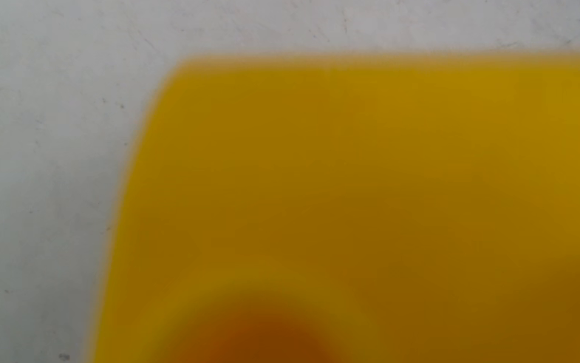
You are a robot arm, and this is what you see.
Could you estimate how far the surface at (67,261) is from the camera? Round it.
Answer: 11 centimeters
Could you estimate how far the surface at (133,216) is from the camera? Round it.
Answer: 12 centimeters
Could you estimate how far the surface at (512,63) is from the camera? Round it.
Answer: 12 centimeters
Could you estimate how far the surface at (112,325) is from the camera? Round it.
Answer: 11 centimeters
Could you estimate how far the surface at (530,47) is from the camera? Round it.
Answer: 13 centimeters
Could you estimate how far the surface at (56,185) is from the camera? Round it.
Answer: 12 centimeters
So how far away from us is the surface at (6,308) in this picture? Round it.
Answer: 11 centimeters
